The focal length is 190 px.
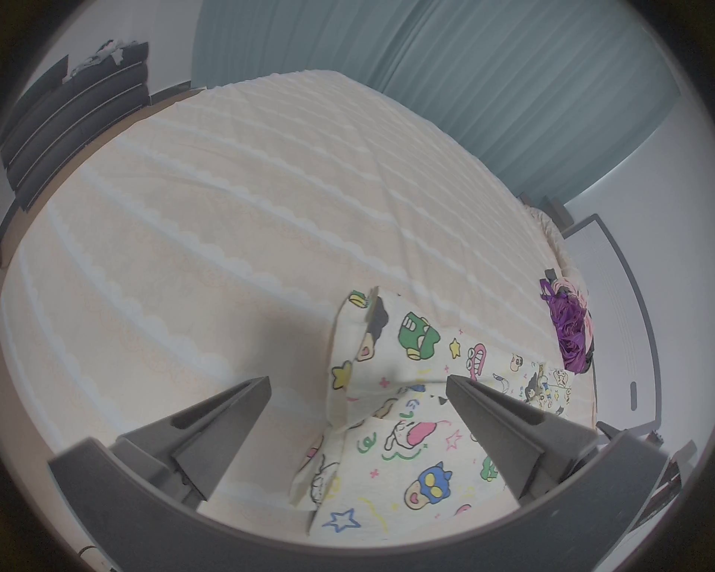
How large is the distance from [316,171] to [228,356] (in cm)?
24.1

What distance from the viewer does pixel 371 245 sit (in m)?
0.22

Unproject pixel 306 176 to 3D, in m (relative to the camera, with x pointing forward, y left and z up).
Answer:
(0.225, 0.065, 0.142)

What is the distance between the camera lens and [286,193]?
0.658 feet

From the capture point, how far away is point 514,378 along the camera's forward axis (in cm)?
24.0

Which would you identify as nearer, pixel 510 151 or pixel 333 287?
pixel 333 287

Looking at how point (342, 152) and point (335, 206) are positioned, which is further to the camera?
point (342, 152)

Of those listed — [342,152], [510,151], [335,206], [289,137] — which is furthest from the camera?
[510,151]

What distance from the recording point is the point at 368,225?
0.23m

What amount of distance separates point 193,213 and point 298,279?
126mm

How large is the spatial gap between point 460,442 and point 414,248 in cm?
23.8

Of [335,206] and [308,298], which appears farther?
[335,206]

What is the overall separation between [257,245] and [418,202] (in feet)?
0.89

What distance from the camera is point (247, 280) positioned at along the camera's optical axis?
14.7 centimetres

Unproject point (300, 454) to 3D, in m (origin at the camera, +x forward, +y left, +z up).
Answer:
(0.108, 0.040, -0.121)

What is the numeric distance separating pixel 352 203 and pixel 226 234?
0.15 meters

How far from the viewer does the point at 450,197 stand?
38.6 centimetres

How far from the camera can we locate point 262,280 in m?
0.15

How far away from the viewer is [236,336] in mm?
127

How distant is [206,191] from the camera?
0.522ft

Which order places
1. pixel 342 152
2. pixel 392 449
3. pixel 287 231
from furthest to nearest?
pixel 342 152 → pixel 287 231 → pixel 392 449

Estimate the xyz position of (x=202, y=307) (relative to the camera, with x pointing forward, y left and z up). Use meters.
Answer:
(0.123, 0.118, -0.016)

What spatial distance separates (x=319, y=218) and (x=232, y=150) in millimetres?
162
